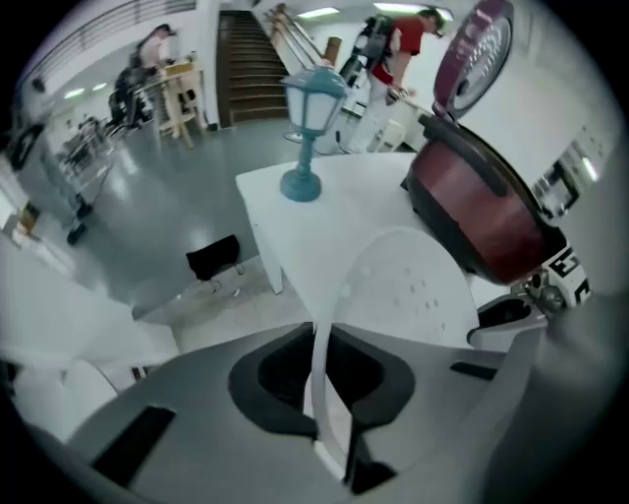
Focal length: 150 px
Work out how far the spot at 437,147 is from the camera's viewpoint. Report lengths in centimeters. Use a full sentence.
Along the camera's viewing axis, the spot at 437,147 is 17.4 cm out.

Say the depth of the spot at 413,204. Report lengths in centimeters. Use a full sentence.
In camera coordinates, the spot at 413,204 has a depth of 27.5 cm.

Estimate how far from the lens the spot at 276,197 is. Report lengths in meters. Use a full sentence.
Measured from the camera, the spot at 276,197 is 0.230 m away.

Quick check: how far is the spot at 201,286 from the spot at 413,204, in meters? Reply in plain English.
Straight-line distance, the spot at 201,286 to the spot at 413,204: 0.838 m.

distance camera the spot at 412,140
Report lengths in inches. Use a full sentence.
The distance from the camera to the spot at 412,140 is 67.8 in.

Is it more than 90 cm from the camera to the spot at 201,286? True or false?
False.

